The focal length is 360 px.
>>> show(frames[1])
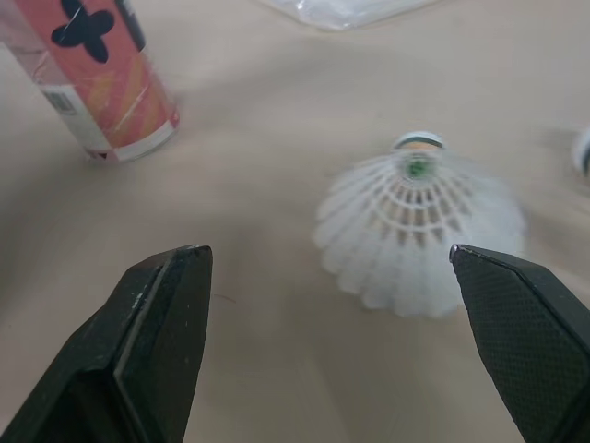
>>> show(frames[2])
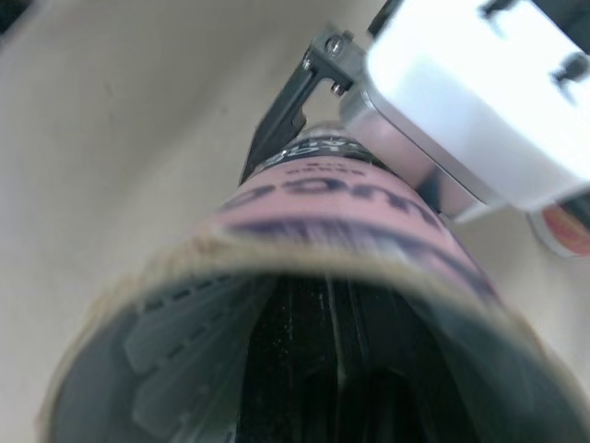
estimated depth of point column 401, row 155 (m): 0.072
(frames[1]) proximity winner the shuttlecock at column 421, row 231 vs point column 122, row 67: shuttlecock at column 421, row 231
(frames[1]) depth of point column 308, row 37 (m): 0.302
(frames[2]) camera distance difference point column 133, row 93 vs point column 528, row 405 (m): 0.144
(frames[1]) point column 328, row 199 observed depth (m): 0.174
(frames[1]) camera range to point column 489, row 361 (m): 0.081
